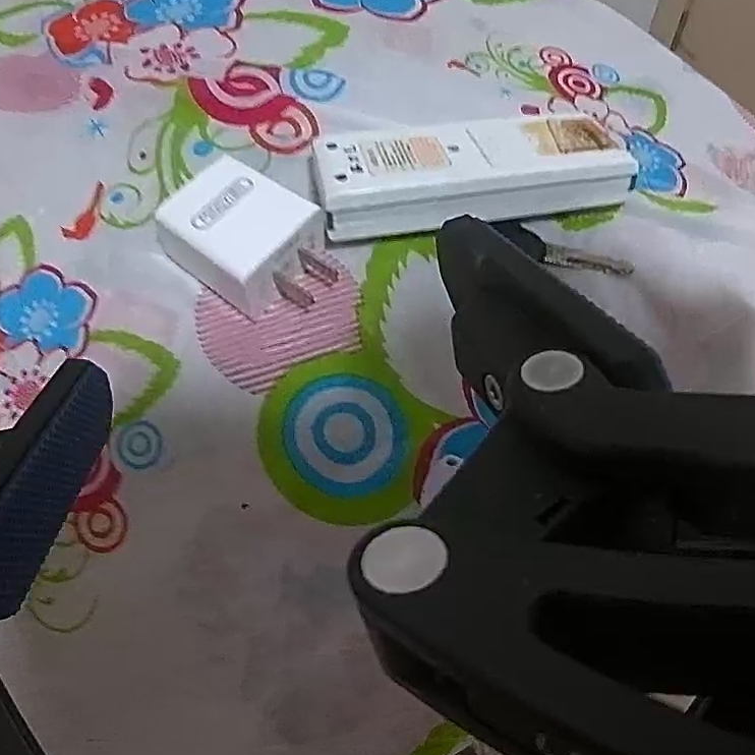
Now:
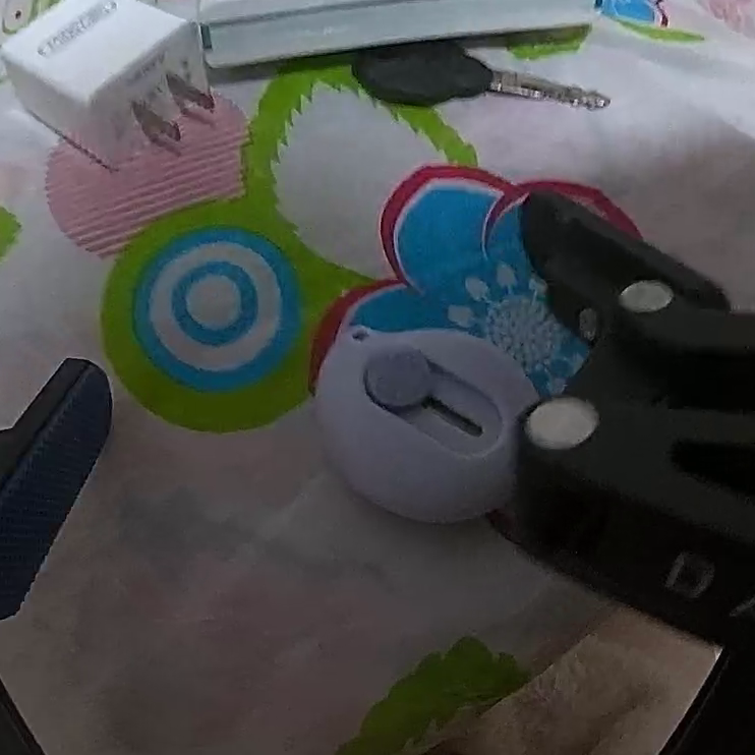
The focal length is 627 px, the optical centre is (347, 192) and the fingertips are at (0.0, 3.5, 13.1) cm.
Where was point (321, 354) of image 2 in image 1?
[422, 473]
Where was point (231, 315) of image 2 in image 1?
[357, 443]
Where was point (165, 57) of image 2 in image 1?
[299, 237]
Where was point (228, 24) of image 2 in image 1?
[347, 212]
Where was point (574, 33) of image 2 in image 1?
[610, 207]
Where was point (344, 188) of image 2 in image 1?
[436, 346]
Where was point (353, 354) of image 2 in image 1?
[445, 473]
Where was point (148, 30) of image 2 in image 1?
[284, 214]
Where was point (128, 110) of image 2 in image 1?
[269, 277]
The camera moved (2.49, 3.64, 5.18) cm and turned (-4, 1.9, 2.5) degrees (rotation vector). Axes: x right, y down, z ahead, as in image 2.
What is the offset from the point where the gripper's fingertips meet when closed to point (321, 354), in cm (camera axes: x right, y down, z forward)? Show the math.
Match in image 1: (422, 473)
Lens distortion: too large to triangulate
Depth ≈ 12.6 cm
Right of the camera = (x - centre x) × depth / focal length = (321 - 347) × 12.6 / 627 = -0.5 cm
Down from the camera = (y - centre y) × depth / focal length = (354 - 192) × 12.6 / 627 = 3.3 cm
Offset = (right, down, depth) - fingertips = (-0.5, 3.3, 12.6) - (0.0, 3.5, 13.1) = (-0.5, -0.2, -0.5) cm
Between the fingers? yes
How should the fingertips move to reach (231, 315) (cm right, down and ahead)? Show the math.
Match in image 1: (357, 443)
Lens distortion: small
Without the rotation = (357, 443) rotated by (4, -1.9, -2.5) degrees = (346, 393)
Parallax in x = 346 - 231 = 115 px
Pixels from centre = 346 - 347 = -1 px
Depth = (focal length × move right - pixels from centre × move ahead) / parallax = (627 × 2.49 - (-1) × 5.18) / 115 = (1561.23 - (-5.18)) / 115 = 1566.41 / 115 = 13.6 cm
Right of the camera = (x - centre x) × depth / focal length = (231 - 347) × 13.6 / 627 = -2.5 cm
Down from the camera = (y - centre y) × depth / focal length = (315 - 192) × 13.6 / 627 = 2.7 cm
Offset = (right, down, depth) - fingertips = (-2.5, 2.7, 13.6) - (0.0, 3.5, 13.1) = (-2.5, -0.8, 0.5) cm
Between the fingers? maybe
